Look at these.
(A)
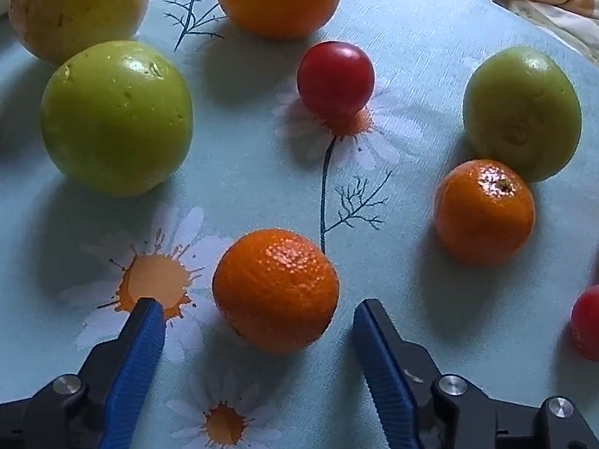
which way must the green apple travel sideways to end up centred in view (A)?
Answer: right
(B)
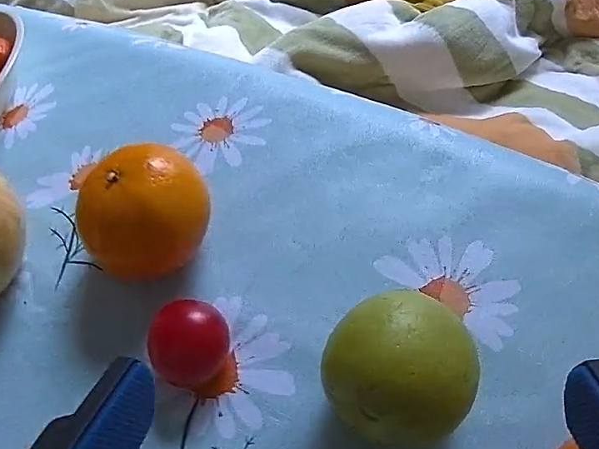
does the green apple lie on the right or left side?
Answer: right
